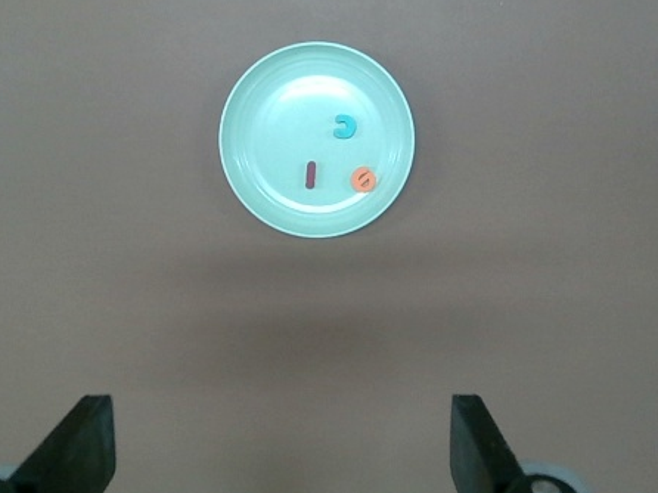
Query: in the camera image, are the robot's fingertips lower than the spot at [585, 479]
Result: no
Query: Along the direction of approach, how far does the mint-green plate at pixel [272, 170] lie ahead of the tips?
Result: 44.1 centimeters
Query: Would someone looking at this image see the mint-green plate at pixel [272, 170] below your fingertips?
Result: no
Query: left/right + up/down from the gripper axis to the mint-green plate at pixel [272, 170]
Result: 4.1 centimeters to the left, 4.5 centimeters up
